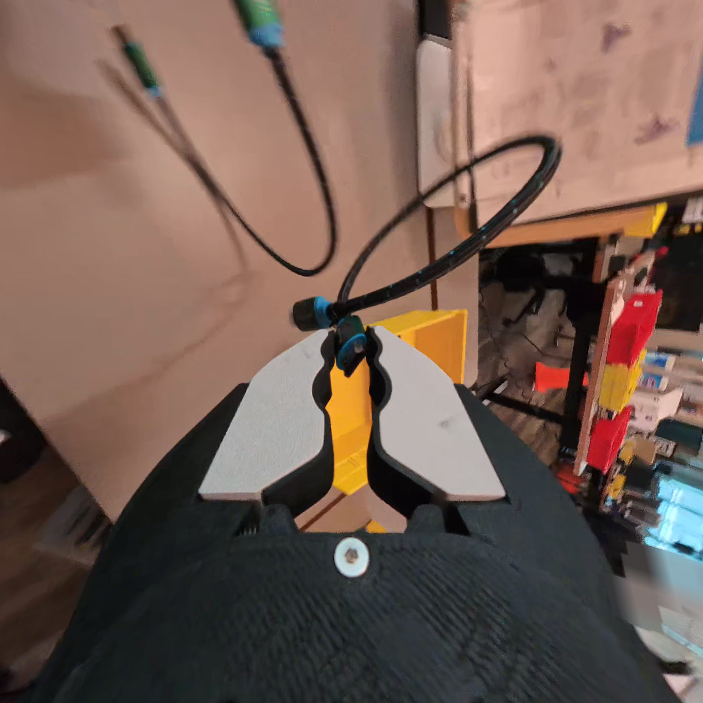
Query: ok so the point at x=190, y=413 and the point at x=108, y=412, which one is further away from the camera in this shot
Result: point at x=190, y=413
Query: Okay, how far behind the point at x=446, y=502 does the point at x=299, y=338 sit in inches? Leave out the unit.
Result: 14.3
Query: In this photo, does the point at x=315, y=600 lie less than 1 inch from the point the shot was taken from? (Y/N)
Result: N.
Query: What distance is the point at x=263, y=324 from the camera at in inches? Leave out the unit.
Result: 15.2
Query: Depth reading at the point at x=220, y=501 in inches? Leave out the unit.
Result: 2.5
